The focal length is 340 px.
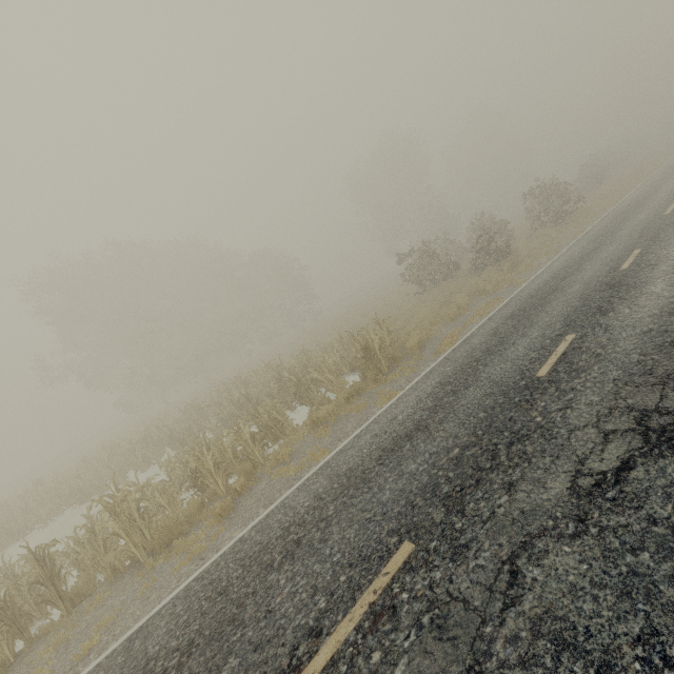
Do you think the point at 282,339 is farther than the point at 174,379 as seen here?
Yes

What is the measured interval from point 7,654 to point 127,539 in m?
2.59

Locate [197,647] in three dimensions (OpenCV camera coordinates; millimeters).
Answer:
(-1828, 4062, 4414)

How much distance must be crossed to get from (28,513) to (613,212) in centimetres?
3466

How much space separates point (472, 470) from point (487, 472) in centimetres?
23

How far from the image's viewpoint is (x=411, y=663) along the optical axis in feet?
9.96

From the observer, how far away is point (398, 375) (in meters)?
11.0

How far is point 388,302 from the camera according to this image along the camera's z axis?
93.6 feet

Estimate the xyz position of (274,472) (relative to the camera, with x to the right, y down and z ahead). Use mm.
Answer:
(-1640, 3542, 8820)

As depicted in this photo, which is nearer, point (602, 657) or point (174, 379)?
point (602, 657)

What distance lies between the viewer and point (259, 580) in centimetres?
501

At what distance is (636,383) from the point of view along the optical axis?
16.4 feet

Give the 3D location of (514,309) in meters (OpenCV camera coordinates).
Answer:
(5.84, -0.92, 11.09)

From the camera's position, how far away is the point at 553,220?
76.7 feet

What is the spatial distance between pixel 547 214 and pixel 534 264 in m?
10.8

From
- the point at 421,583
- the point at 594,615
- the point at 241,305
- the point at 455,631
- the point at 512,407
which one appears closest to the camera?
the point at 594,615

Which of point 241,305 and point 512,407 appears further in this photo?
point 241,305

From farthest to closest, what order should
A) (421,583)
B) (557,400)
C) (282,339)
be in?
(282,339), (557,400), (421,583)

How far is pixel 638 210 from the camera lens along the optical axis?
609 inches

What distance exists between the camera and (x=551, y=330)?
8.08m

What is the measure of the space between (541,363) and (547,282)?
6671mm
